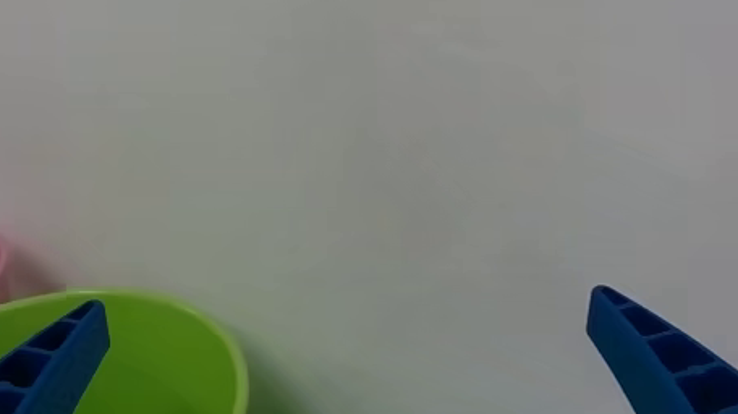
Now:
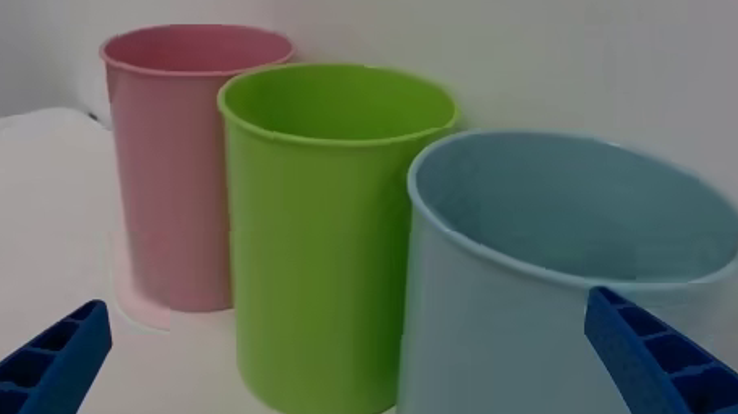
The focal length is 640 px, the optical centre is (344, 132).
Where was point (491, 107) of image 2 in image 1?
[311, 340]
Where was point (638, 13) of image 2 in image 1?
[516, 209]
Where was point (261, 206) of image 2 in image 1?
out of view
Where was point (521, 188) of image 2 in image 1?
out of view
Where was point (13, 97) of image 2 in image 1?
out of view
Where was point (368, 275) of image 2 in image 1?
out of view
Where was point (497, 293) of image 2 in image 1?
out of view
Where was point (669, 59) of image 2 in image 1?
[575, 281]
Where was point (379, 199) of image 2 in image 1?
out of view
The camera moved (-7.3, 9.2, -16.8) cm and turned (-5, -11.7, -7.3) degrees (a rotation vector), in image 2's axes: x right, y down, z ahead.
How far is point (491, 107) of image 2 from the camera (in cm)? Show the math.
In image 1: (311, 340)
Lens distortion: small
Without the rotation = (311, 340) rotated by (5, 11.7, 7.3) degrees = (419, 283)
Disparity in y = 283 - 107 = 176 px
Pixels from centre = 283 - 132 = 151 px
Depth = (focal length * move down - pixels from centre * move ahead) / disparity = (640 * 9.2 - 151 * (-16.8)) / 176 = (5888 - (-2536.8)) / 176 = 8424.8 / 176 = 47.9 cm
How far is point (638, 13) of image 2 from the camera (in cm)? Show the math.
In image 1: (516, 209)
Lens distortion: small
Without the rotation = (516, 209) rotated by (5, 11.7, 7.3) degrees = (655, 188)
Disparity in y = 188 - 13 = 175 px
Pixels from centre = 188 - 132 = 56 px
Depth = (focal length * move down - pixels from centre * move ahead) / disparity = (640 * 9.2 - 56 * (-16.8)) / 175 = (5888 - (-940.8)) / 175 = 6828.8 / 175 = 39.0 cm
